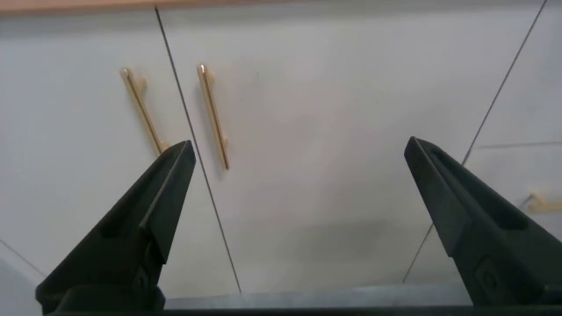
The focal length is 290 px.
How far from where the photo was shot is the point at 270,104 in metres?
0.317

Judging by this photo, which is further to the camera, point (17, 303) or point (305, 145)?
point (17, 303)

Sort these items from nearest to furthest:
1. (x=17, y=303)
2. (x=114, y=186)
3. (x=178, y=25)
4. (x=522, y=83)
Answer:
(x=178, y=25), (x=522, y=83), (x=114, y=186), (x=17, y=303)

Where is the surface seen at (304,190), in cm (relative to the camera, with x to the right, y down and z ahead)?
(3.6, 4.2, 42.5)

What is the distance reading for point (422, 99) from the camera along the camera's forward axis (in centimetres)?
32.2

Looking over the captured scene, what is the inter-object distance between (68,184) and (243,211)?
24.8cm

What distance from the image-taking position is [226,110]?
32.0cm

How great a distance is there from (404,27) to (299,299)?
0.711 meters

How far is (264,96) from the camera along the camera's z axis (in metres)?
0.310

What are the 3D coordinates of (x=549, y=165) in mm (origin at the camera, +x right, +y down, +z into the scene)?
(394, 5, 414)

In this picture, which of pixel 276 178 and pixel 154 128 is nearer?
pixel 154 128

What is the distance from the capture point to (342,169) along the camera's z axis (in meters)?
0.396

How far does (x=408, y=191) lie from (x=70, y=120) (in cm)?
45.9

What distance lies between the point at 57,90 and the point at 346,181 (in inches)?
14.23

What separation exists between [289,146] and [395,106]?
0.133 m

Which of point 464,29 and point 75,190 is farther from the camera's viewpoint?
point 75,190

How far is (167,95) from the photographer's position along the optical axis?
0.998 feet

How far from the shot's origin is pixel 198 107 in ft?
1.039

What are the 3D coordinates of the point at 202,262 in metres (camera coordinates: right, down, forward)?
(-0.151, 0.196, 0.561)

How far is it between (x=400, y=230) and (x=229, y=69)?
0.410 meters

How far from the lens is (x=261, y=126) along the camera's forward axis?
33.9 cm

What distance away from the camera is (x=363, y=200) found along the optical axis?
1.463 feet

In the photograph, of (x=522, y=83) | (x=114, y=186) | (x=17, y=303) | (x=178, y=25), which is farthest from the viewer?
(x=17, y=303)
